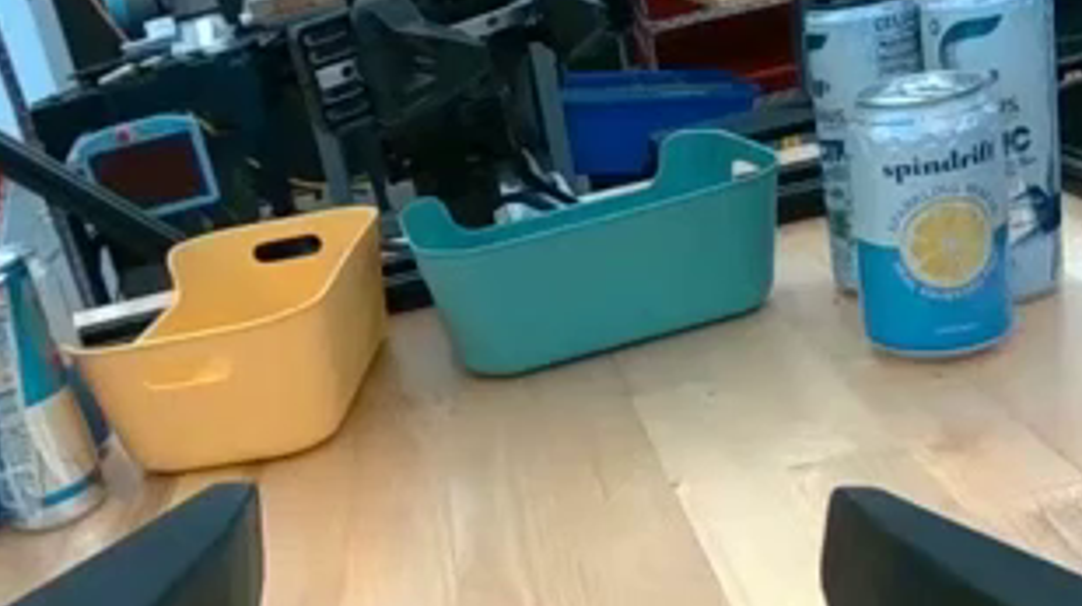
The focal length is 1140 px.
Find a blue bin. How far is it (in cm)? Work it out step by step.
Position in the image: (628, 267)
Opposite edges: (432, 297), (774, 207)
Size in pixels = √((774 − 432)² + (297 − 207)²) = 354 px
Real size ≈ 18.7 cm
Distance from the camera = focal length × real size / size in pixels = 1140 × 18.7 / 354 = 60.2 cm
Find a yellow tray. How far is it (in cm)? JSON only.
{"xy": [222, 394], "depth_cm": 56.5}
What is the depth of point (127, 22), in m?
2.955
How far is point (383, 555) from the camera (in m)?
0.476
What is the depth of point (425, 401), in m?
0.618
